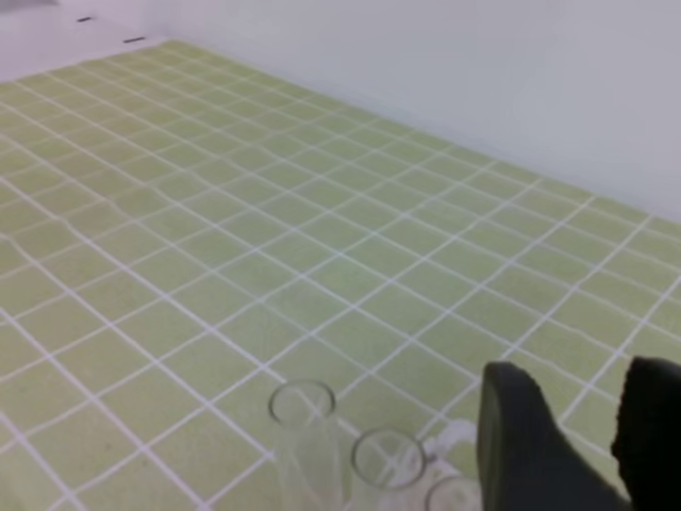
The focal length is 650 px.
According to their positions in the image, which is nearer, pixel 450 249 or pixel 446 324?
pixel 446 324

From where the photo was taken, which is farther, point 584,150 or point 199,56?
point 199,56

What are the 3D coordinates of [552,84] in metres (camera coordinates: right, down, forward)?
(0.192, -0.162, 0.559)

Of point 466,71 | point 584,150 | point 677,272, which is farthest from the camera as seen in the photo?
point 466,71

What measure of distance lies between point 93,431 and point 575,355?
0.28m

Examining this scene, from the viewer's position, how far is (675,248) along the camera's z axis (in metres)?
0.50

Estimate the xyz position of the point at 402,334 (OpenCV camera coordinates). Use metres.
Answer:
(0.045, 0.037, 0.399)

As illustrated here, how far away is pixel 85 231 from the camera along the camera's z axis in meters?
0.48

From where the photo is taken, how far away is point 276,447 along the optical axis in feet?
1.05

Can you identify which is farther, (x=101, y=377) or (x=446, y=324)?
(x=446, y=324)

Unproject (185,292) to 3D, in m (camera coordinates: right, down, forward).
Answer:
(-0.094, 0.012, 0.425)

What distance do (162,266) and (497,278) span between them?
233mm

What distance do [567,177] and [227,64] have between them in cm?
45.4

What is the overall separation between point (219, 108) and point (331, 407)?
0.45m

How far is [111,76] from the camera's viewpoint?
766 mm

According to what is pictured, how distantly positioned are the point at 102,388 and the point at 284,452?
11.1 cm

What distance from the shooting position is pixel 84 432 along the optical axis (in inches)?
12.83

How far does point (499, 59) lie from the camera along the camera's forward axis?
583 millimetres

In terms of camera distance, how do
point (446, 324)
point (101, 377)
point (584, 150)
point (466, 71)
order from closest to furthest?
point (101, 377) → point (446, 324) → point (584, 150) → point (466, 71)

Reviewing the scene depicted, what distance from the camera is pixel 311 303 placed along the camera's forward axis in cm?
42.0

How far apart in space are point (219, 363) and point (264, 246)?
128 mm

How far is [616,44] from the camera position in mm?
510

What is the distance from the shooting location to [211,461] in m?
0.32
